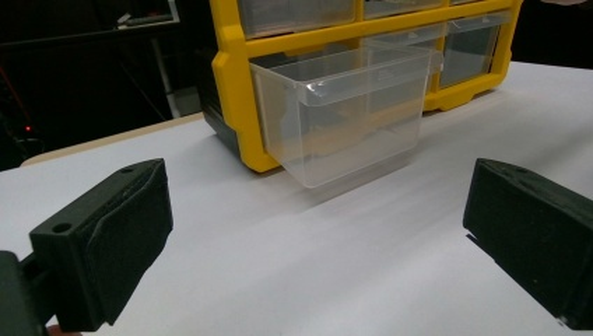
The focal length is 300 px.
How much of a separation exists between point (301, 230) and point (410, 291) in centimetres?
8.4

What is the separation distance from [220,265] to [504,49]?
45.5 centimetres

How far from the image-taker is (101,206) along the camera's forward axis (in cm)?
6.7

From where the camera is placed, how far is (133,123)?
70.62 inches

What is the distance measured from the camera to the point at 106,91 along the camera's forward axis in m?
1.674

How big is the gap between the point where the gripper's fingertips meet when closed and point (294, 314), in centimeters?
9.7

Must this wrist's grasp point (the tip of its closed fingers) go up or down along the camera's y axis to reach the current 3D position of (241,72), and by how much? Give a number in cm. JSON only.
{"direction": "up", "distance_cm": 7.6}

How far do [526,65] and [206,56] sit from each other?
0.583 m

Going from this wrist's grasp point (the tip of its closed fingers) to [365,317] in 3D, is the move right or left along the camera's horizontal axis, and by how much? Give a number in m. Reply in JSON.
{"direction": "right", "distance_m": 0.027}

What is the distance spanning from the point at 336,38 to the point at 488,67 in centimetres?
28.1

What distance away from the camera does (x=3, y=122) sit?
148.5 cm

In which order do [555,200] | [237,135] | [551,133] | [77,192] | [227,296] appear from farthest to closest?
[551,133] → [77,192] → [237,135] → [227,296] → [555,200]

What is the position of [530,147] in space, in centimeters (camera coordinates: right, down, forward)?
(23.3, -2.0, 30.0)

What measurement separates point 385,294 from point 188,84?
1748 mm

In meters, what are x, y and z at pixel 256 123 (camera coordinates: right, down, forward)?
(-0.034, -0.038, 0.259)

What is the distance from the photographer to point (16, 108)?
1.532 meters

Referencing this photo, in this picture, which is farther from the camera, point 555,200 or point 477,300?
point 477,300

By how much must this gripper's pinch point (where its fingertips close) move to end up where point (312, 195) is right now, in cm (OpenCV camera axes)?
(0.4, 2.1, 14.9)

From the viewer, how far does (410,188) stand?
25.9cm

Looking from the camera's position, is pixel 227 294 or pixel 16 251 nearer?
pixel 227 294

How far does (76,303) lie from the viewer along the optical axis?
0.062m

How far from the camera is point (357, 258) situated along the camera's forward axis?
198 mm

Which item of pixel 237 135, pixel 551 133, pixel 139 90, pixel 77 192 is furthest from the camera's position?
pixel 139 90

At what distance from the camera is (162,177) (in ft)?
0.290

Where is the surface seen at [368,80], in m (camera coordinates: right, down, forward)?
(0.046, -0.057, 0.196)

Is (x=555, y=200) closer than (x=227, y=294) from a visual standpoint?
Yes

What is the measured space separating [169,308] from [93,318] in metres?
0.128
